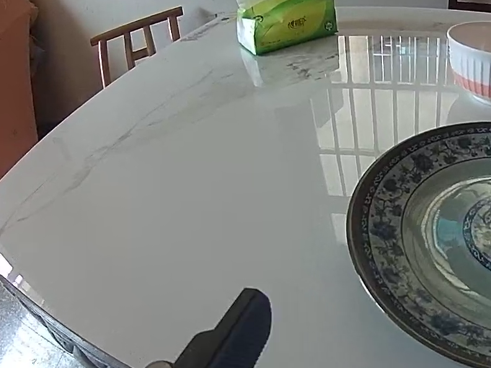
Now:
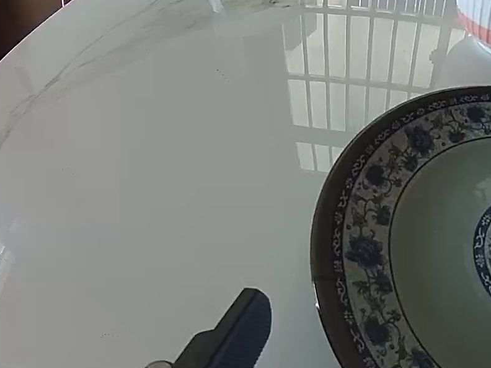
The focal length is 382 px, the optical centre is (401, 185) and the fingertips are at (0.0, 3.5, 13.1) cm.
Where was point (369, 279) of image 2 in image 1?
[387, 247]
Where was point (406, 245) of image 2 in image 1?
[413, 229]
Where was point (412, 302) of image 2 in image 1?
[417, 262]
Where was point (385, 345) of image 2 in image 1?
[398, 284]
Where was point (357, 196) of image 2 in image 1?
[378, 198]
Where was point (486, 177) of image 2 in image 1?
[473, 185]
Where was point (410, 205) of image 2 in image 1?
[416, 205]
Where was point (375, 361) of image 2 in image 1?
[390, 290]
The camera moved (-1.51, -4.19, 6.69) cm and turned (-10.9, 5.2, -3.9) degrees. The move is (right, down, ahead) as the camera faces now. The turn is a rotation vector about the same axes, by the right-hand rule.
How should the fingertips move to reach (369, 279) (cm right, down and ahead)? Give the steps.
In image 1: (387, 247)
Lens distortion: small
Without the rotation = (387, 247) rotated by (10.9, -5.2, 3.9) degrees = (351, 172)
Shift in y = 172 − 279 = -107 px
Pixels from centre = 172 − 185 = -13 px
Depth = (focal length × move down − pixels from centre × move ahead) ÷ shift = (382 × (-4.19) − (-13) × 6.69) ÷ (-107) = (-1600.58 − (-86.97)) ÷ (-107) = -1513.61 ÷ (-107) = 14.1 cm
Right of the camera = (x − centre x) × depth ÷ focal length = (369 − 401) × 14.1 ÷ 382 = -1.2 cm
Down from the camera = (y − centre y) × depth ÷ focal length = (279 − 185) × 14.1 ÷ 382 = 3.5 cm
From the fingertips = (right, down, depth) − fingertips = (-1.2, 3.5, 14.1) − (0.0, 3.5, 13.1) = (-1.2, 0.0, 1.0) cm
Between the fingers? maybe
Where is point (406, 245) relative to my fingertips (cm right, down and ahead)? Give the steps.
In image 1: (413, 229)
Lens distortion: small
Without the rotation = (413, 229) rotated by (10.9, -5.2, 3.9) degrees = (378, 156)
Shift in y = 156 − 245 = -89 px
Pixels from centre = 156 − 185 = -29 px
Depth = (focal length × move down − pixels from centre × move ahead) ÷ shift = (382 × (-4.19) − (-29) × 6.69) ÷ (-89) = (-1600.58 − (-194.01)) ÷ (-89) = -1406.57 ÷ (-89) = 15.8 cm
Right of the camera = (x − centre x) × depth ÷ focal length = (406 − 401) × 15.8 ÷ 382 = 0.2 cm
Down from the camera = (y − centre y) × depth ÷ focal length = (245 − 185) × 15.8 ÷ 382 = 2.5 cm
From the fingertips = (right, down, depth) − fingertips = (0.2, 2.5, 15.8) − (0.0, 3.5, 13.1) = (0.2, -1.0, 2.7) cm
Between the fingers? no
